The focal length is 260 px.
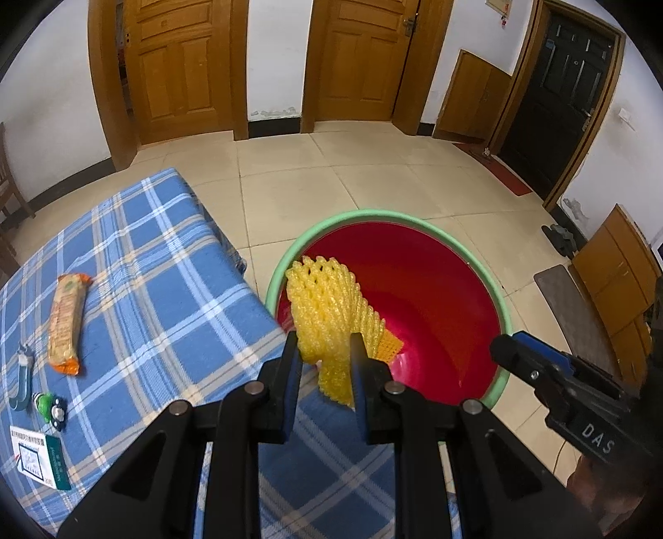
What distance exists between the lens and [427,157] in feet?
5.311

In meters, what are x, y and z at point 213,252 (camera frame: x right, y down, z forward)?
(-0.101, -0.019, 0.207)

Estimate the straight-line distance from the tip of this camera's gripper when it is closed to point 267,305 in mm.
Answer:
106

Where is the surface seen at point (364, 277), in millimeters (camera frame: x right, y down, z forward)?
(52, 6, 367)

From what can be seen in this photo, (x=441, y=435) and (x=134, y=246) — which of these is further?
(x=134, y=246)

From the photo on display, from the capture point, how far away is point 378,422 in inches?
2.57

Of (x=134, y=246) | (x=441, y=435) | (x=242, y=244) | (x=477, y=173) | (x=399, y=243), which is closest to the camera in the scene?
(x=441, y=435)

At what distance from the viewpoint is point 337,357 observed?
0.350 ft

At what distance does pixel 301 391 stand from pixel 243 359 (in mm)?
44

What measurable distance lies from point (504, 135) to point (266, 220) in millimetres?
2537

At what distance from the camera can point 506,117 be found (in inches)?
66.18

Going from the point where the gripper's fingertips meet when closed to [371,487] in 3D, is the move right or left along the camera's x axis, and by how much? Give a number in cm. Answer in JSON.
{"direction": "right", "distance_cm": 2.7}

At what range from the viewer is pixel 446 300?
0.320m

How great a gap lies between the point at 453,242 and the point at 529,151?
2.550 metres

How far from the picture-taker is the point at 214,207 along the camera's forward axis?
1.057 m

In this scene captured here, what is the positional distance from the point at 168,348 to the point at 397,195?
1.288 meters

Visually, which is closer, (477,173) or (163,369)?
(163,369)

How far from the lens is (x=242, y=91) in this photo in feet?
3.918

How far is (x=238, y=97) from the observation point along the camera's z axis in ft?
3.991

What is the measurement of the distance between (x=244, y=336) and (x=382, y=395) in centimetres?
12.0

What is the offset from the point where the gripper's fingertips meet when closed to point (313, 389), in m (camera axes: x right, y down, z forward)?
(-0.010, 0.039, 0.021)

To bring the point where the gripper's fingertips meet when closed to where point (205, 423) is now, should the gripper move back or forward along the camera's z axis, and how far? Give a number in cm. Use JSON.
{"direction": "back", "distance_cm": 6.9}

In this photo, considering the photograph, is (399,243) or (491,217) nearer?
(399,243)

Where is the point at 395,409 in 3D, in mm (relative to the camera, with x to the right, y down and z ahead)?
(21, 42, 70)

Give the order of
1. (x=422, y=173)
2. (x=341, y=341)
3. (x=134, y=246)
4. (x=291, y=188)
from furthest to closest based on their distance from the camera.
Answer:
(x=422, y=173), (x=291, y=188), (x=134, y=246), (x=341, y=341)

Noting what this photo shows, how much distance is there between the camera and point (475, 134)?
195.0 cm

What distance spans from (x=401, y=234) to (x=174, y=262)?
249mm
